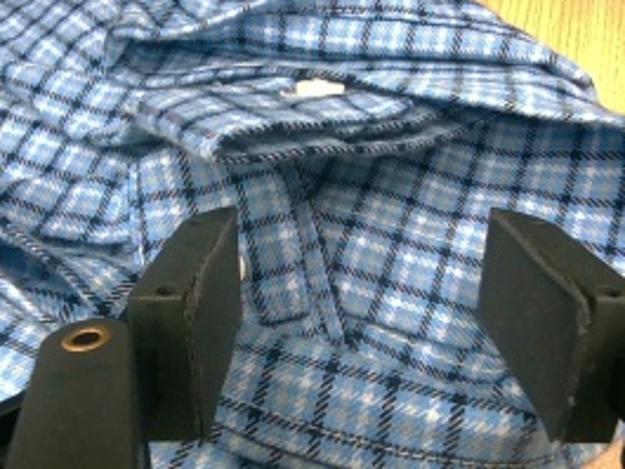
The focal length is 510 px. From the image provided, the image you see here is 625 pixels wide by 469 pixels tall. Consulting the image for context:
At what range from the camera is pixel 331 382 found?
0.104 m

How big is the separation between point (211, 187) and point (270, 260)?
0.020m

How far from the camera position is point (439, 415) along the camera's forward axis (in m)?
0.096

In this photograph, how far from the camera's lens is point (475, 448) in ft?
0.292

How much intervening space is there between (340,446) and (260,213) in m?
0.049

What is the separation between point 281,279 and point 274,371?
0.065ft

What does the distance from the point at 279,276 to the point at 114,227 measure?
39 mm

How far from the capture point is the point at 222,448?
3.77 inches

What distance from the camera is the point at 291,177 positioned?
117mm

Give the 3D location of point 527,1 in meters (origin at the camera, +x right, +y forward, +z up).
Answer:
(0.065, 0.155, 0.071)

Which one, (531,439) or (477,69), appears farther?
(477,69)

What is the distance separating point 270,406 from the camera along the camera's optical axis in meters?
0.098

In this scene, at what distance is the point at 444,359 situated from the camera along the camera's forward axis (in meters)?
0.104

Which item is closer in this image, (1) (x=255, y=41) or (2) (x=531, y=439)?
(2) (x=531, y=439)

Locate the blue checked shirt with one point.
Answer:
(178, 142)

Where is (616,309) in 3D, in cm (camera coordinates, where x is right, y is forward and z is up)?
(3.9, 6.5, -1.0)

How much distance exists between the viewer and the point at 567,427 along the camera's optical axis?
0.228ft
